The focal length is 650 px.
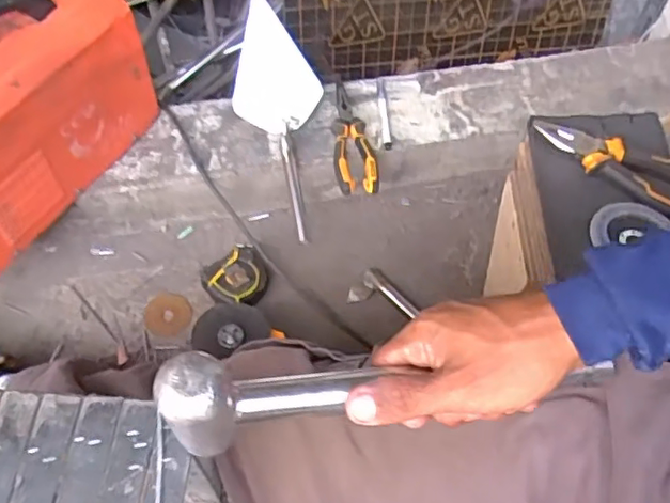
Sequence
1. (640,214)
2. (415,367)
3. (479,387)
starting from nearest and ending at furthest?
(479,387) → (415,367) → (640,214)

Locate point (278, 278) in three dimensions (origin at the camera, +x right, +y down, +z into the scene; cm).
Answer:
(-7.8, 3.7, 90.1)

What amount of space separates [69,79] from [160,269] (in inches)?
11.21

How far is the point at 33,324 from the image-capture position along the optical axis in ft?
2.832

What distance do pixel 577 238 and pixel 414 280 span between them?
33.2cm

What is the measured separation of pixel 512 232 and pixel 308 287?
0.332 m

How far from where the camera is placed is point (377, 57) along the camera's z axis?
107.2 centimetres

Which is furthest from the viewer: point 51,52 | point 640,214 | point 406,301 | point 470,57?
point 470,57

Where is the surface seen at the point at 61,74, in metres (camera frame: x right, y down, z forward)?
(-0.300, -0.194, 0.720)

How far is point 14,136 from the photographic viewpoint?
70.7 cm

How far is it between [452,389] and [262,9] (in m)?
0.691

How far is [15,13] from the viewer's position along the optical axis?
2.318 feet

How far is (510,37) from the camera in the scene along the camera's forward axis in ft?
3.610

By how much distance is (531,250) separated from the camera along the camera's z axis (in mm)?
630

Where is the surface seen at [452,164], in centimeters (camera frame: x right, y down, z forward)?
(17.8, -13.1, 98.7)

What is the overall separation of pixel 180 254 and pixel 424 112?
412mm

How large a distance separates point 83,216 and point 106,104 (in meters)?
0.167

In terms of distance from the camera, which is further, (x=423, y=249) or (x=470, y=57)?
(x=470, y=57)

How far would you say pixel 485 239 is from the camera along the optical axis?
3.160 ft

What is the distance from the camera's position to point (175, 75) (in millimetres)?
1208

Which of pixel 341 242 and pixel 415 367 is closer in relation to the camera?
pixel 415 367

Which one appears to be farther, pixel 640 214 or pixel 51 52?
pixel 51 52

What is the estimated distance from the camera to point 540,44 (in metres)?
1.112
